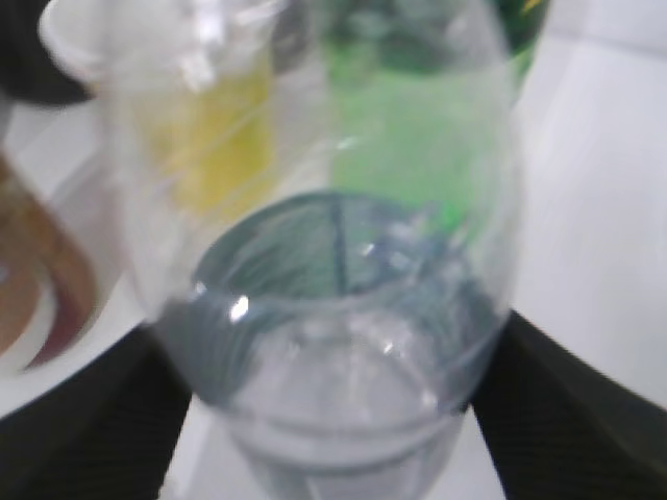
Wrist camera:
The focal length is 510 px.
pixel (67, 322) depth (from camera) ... 0.161 m
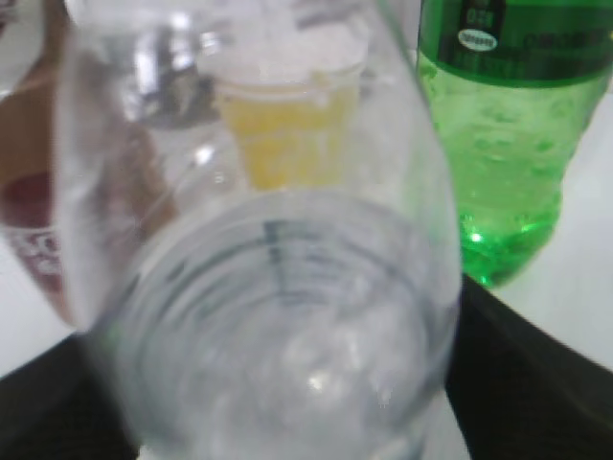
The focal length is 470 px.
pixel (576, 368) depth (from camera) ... 0.077 m
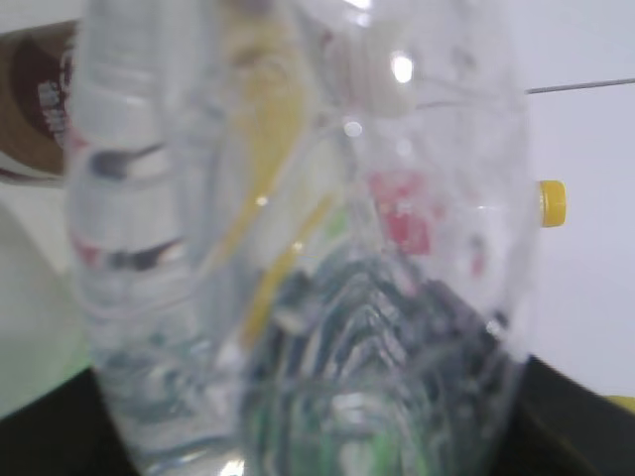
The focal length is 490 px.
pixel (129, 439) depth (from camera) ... 0.074 m
